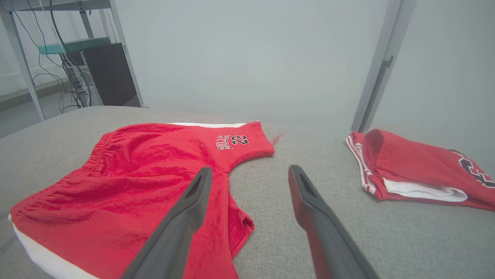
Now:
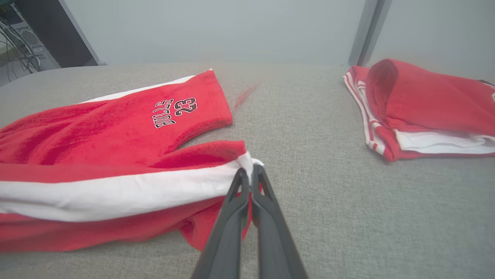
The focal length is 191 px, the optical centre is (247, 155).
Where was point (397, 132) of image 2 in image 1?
[385, 179]
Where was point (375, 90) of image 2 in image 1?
[369, 150]
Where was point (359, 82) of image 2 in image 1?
[357, 143]
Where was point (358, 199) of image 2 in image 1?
[356, 223]
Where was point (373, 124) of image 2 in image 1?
[367, 172]
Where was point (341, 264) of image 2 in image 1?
hidden
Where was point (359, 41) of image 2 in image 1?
[359, 114]
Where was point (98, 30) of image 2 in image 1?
[150, 81]
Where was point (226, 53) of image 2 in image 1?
[249, 111]
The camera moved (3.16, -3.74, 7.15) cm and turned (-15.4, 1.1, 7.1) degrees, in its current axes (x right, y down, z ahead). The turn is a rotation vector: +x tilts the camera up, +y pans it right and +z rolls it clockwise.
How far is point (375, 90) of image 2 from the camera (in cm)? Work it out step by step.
Same point in image 1: (369, 150)
Lens distortion: small
With the camera's turn undone = (369, 150) rotated by (15.4, -1.1, -7.1) degrees = (366, 82)
Parallax in x = 366 - 375 = -9 px, too small to triangulate
Depth by eye ≈ 24.9 cm
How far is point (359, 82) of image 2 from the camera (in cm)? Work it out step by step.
Same point in image 1: (357, 143)
Lens distortion: small
With the camera's turn undone = (357, 143) rotated by (15.4, -1.1, -7.1) degrees = (353, 75)
Parallax in y = 75 - 82 = -7 px, too small to triangulate
Depth by eye ≈ 27.3 cm
